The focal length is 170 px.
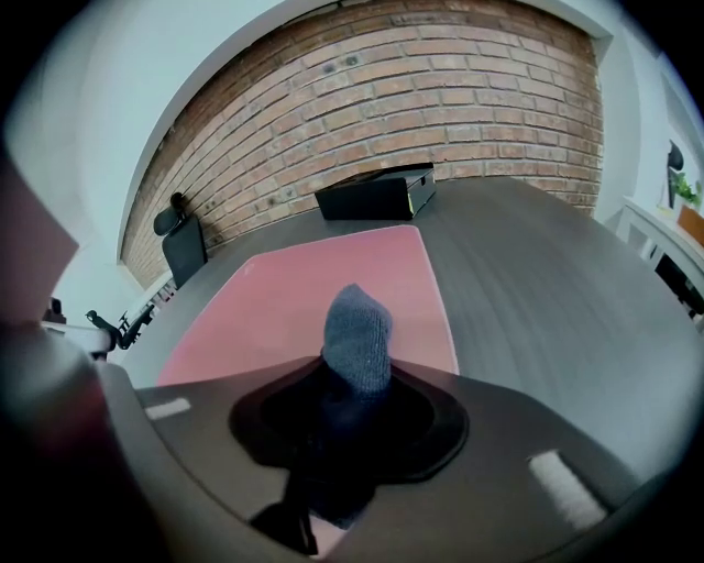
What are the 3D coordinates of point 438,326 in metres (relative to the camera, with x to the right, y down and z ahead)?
(0.073, 0.043, 0.128)

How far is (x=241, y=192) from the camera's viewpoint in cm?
60.5

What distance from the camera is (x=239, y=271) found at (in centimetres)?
35.8

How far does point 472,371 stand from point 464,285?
86 mm

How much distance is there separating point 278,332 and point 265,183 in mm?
640

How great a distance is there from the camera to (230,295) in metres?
0.279

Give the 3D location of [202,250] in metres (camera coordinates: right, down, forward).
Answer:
(-0.736, -0.124, 0.655)

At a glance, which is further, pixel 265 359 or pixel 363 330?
pixel 265 359

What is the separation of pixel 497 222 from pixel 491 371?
0.244 meters

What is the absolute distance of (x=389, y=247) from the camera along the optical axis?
241mm

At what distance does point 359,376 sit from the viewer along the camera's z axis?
72mm

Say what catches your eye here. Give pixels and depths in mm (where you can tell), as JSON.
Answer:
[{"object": "brick wall", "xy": [440, 99]}, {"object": "black box", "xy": [375, 191], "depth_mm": 302}]

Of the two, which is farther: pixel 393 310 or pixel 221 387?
pixel 393 310

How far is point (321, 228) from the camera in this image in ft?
1.332

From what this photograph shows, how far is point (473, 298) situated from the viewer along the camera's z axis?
0.442ft

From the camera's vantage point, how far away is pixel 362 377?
71mm

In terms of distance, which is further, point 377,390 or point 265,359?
point 265,359

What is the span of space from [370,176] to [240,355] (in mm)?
467
